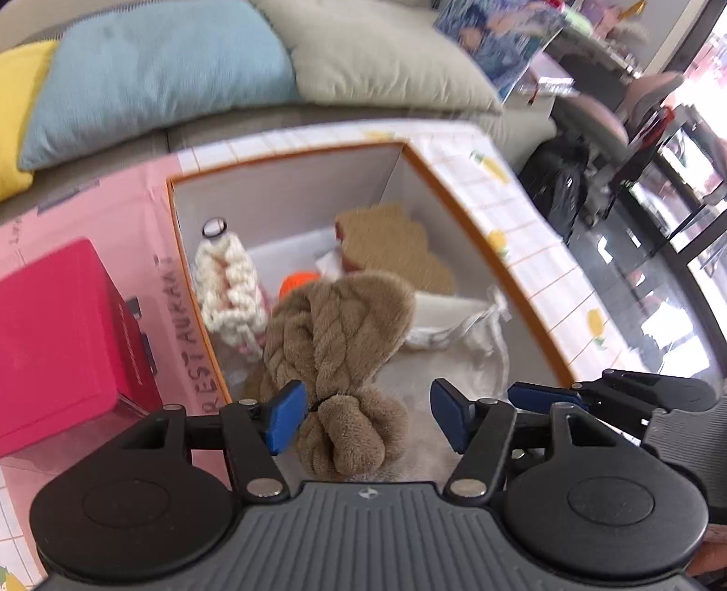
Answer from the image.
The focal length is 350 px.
**distance the point at (406, 112) and the brown plush twisted scrunchie at (338, 329)**
50.0cm

**Along the viewing direction, how far away is the point at (324, 244)?**
35.3cm

**So how far away from us is the brown plush twisted scrunchie at (338, 329) in this picture?**
19.9cm

**I'm trying to tell which is farther from the camera, the point at (104, 126) or the point at (342, 18).**
the point at (342, 18)

**I want to know how far the point at (406, 112) is from the camera.**
55.1cm

